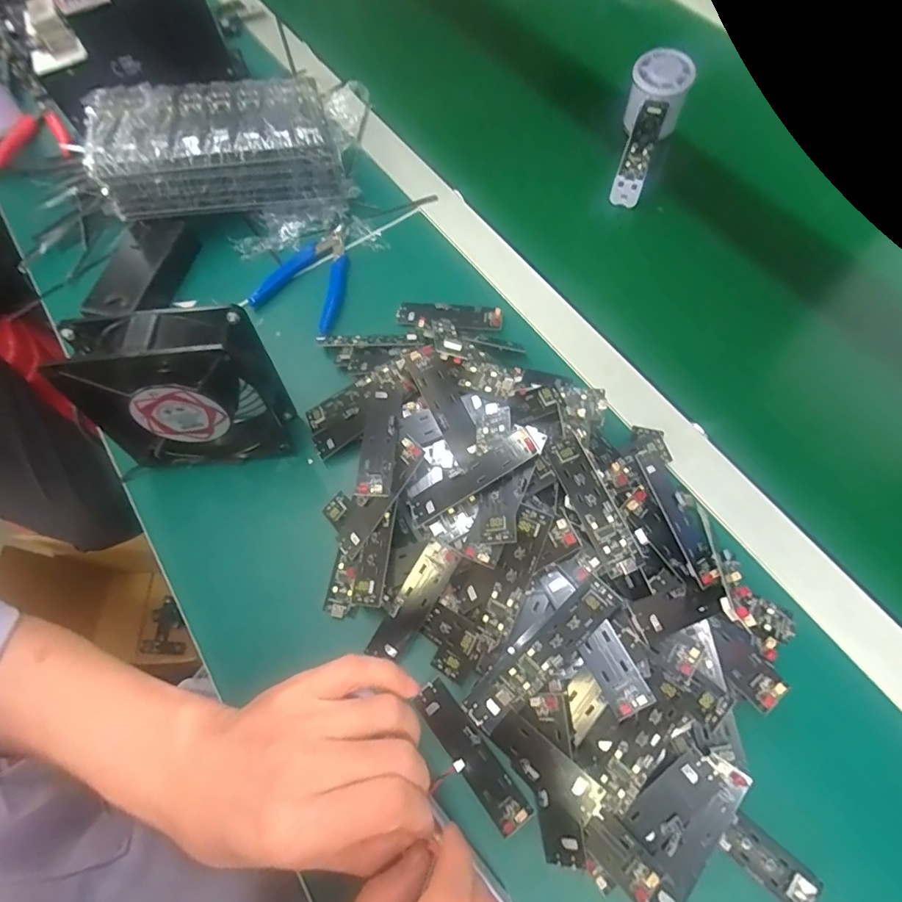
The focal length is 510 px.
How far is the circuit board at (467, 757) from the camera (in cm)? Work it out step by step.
Opposite edges: (423, 687), (520, 827)
True span ≈ 10.3 cm
Apparent span = √((520 − 423)² + (827 − 687)²) = 170 px
Depth = focal length × true span / apparent span = 510 × 10.3 / 170 = 30.9 cm
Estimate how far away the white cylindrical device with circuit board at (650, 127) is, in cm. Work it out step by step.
Opposite edges: (674, 48), (609, 203)
True span ≈ 16.4 cm
Apparent span = √((674 − 609)² + (203 − 48)²) = 168 px
Depth = focal length × true span / apparent span = 510 × 16.4 / 168 = 49.8 cm
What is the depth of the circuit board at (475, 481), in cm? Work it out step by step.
Opposite edges: (413, 515), (532, 439)
True span ≈ 9.1 cm
Apparent span = √((532 − 413)² + (515 − 439)²) = 141 px
Depth = focal length × true span / apparent span = 510 × 9.1 / 141 = 32.9 cm
